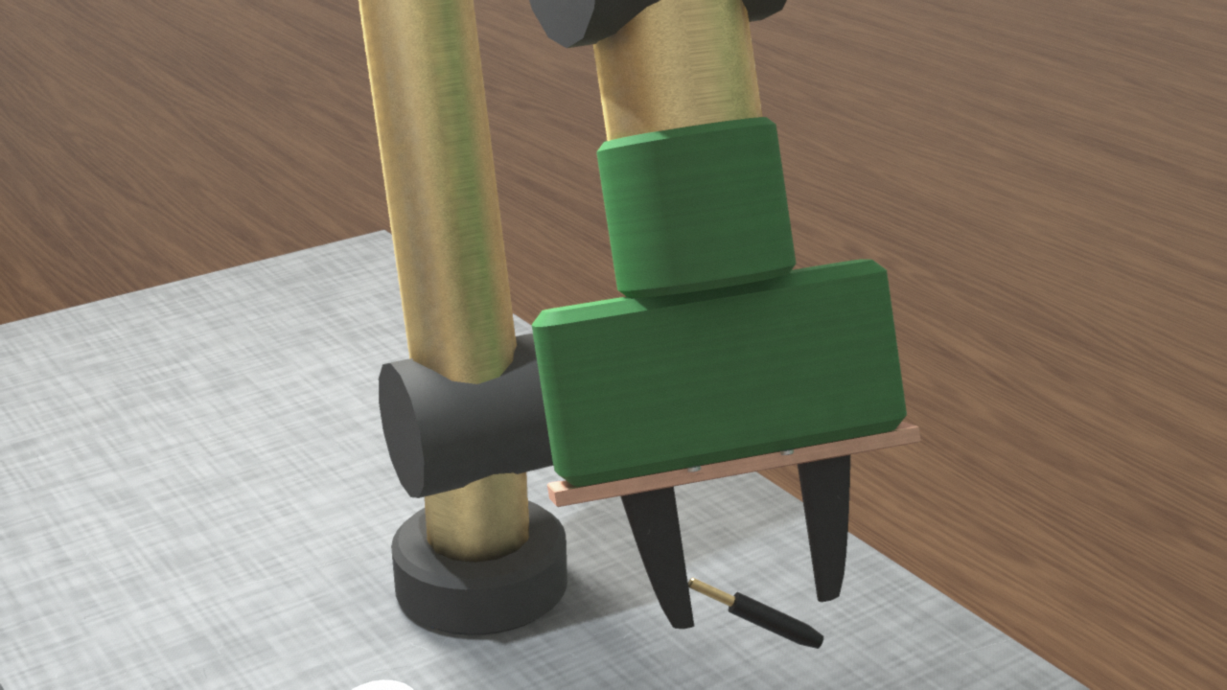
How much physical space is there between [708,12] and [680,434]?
14.4cm

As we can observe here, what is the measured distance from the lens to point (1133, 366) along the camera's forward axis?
269.5 cm

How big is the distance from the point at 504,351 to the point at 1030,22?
393.2cm

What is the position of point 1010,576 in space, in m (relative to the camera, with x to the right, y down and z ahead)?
(0.503, 0.293, 2.168)

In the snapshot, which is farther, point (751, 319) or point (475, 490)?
point (475, 490)

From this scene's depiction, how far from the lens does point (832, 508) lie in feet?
2.021

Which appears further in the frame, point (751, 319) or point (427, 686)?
point (427, 686)

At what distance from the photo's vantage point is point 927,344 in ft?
9.114

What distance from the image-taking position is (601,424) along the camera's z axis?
58.9 cm

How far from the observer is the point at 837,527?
61.7cm

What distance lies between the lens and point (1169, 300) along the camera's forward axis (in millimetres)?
2918

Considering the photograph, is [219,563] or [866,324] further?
[219,563]

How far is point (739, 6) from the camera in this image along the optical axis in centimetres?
58.7

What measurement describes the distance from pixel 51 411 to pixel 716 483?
1.460 feet

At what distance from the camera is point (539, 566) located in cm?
89.2

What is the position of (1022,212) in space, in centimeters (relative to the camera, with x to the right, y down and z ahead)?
(78.6, -25.5, 329.7)

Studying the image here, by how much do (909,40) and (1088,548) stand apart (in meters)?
2.404

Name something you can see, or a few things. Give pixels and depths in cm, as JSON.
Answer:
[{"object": "plug", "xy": [762, 615], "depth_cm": 61.4}]
